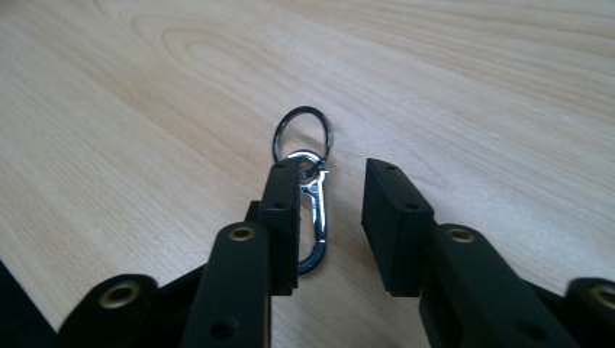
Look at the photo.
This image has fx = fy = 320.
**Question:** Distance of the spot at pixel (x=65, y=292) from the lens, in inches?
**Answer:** Around 5.1 inches.

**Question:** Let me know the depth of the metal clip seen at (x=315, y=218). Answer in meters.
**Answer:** Around 0.120 meters.

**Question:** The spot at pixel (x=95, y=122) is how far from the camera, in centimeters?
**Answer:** Around 16.6 centimeters.

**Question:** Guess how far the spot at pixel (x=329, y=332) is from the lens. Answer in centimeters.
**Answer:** Around 10.6 centimeters.

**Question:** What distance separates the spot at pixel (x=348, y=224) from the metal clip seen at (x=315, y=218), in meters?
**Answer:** Around 0.013 meters.

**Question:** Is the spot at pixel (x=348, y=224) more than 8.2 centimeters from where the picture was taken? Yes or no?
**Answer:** Yes.

